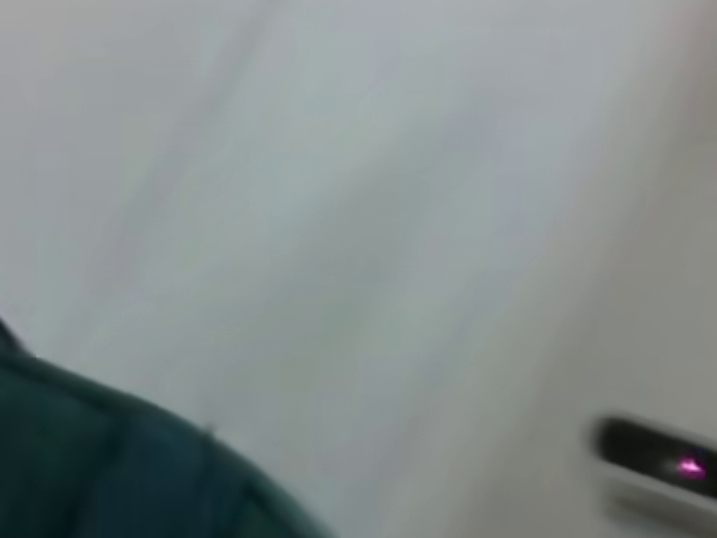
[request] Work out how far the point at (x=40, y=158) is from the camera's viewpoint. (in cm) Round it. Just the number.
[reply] 64
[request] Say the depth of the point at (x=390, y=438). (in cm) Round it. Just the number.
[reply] 137
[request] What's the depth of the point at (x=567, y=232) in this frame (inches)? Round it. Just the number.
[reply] 64
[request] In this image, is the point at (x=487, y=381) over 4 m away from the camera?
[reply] no
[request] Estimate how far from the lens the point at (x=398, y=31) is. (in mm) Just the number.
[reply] 951
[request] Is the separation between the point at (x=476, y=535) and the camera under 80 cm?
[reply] no
